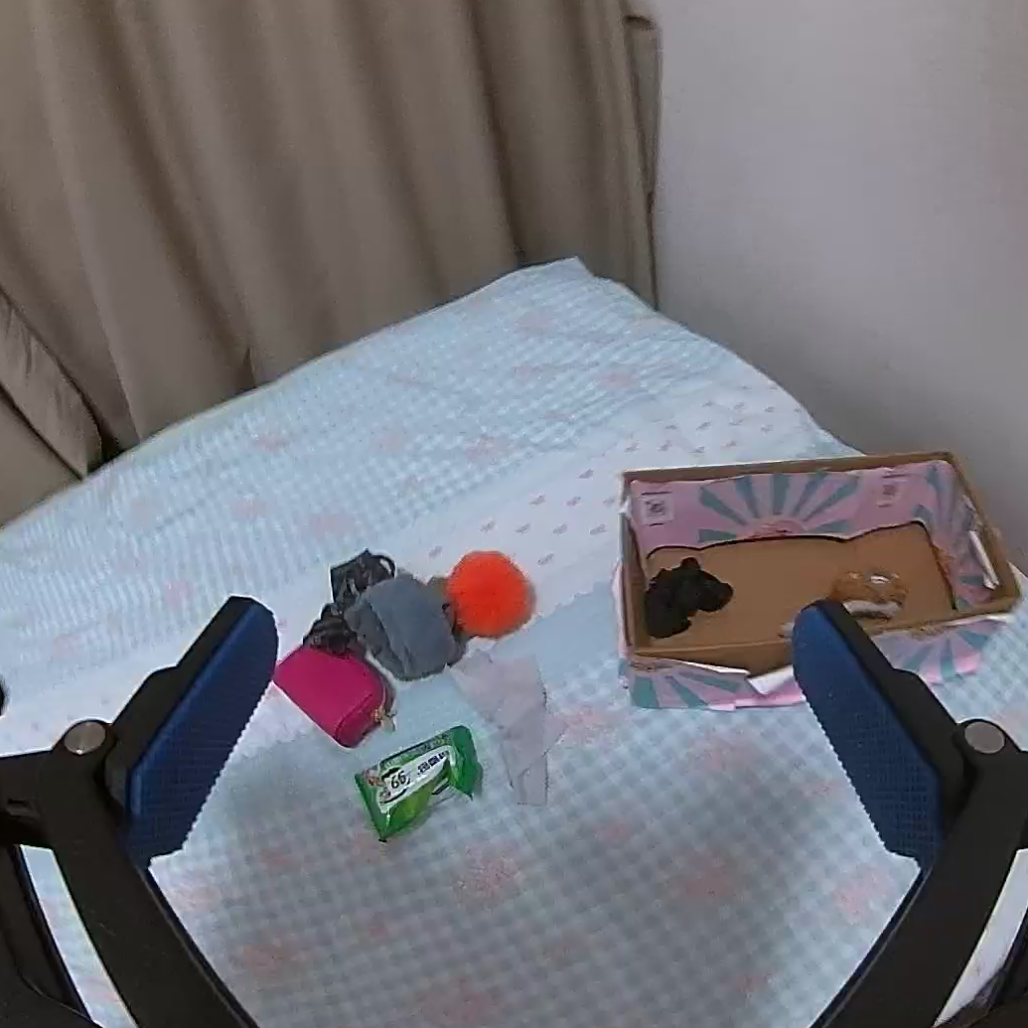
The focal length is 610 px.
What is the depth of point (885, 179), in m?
0.58
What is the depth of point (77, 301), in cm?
75.8
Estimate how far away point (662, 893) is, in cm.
32.4
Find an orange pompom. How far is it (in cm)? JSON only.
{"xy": [491, 593], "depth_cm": 50.4}
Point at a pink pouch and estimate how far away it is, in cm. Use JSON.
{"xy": [332, 689], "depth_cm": 46.4}
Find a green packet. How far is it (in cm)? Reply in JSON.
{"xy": [418, 779], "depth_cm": 40.2}
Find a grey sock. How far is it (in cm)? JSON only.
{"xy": [406, 625], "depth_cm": 48.0}
